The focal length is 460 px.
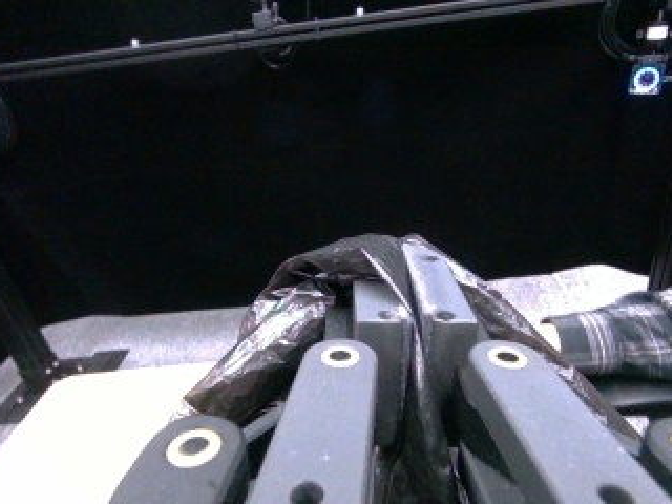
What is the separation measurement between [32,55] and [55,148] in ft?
0.833

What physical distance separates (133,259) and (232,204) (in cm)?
41.0

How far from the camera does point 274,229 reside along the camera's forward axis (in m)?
1.438

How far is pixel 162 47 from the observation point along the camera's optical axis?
1111mm

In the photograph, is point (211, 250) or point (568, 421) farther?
point (211, 250)

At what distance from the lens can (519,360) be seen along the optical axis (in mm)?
69

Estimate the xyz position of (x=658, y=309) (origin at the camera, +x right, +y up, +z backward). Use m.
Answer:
(0.342, -0.061, -0.466)

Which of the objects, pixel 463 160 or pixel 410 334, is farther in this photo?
pixel 463 160

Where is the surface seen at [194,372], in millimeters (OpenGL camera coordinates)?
(-187, -160, -609)

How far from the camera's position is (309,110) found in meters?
1.242

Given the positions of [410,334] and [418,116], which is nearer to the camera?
[410,334]

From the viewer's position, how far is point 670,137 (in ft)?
3.756

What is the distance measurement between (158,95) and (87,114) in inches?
8.68

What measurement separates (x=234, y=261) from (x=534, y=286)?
0.980 meters

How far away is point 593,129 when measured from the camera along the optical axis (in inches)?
47.75

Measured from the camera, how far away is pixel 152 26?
1154mm

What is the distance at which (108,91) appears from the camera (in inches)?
49.37

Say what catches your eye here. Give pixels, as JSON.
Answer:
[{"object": "bag", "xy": [278, 324]}]
